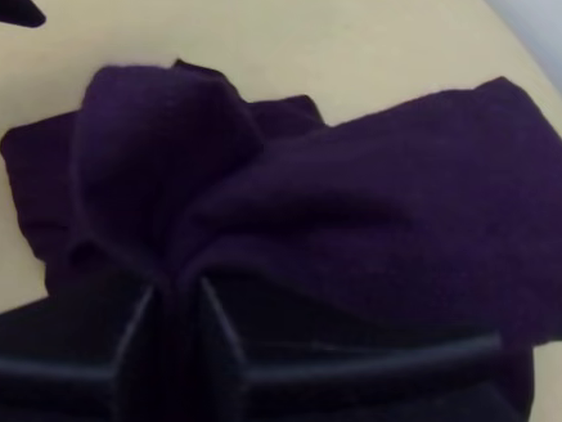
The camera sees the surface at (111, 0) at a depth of 14.9 in.
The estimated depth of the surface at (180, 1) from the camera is 15.1 in.
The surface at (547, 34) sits 15.1 in from the camera.
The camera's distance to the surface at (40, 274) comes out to 10.1 in.
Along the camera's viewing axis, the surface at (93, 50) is 13.6 in out.
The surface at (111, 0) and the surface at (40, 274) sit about 11.1 in from each other.
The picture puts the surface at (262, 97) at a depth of 13.2 in.
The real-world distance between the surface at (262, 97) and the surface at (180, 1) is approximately 5.7 in.
